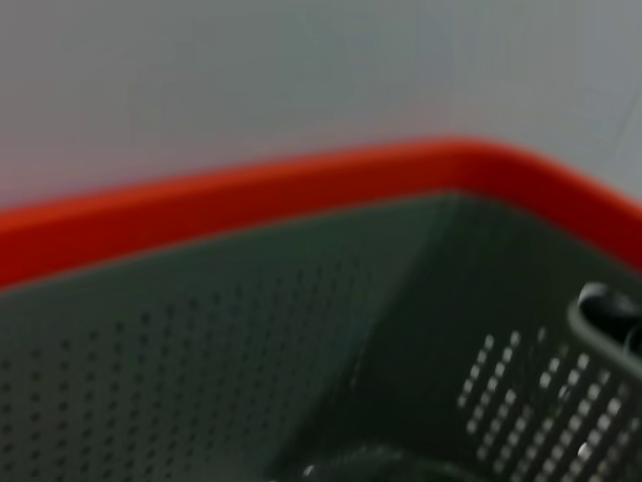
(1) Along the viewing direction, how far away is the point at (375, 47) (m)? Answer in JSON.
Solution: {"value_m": 0.280}
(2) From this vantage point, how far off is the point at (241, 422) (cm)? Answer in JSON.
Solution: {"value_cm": 34.9}
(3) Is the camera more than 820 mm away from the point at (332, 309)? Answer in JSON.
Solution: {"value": false}
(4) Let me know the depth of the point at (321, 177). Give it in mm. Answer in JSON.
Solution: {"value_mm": 289}
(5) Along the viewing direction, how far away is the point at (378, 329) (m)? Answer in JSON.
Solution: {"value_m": 0.371}
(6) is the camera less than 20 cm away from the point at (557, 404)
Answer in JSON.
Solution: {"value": false}
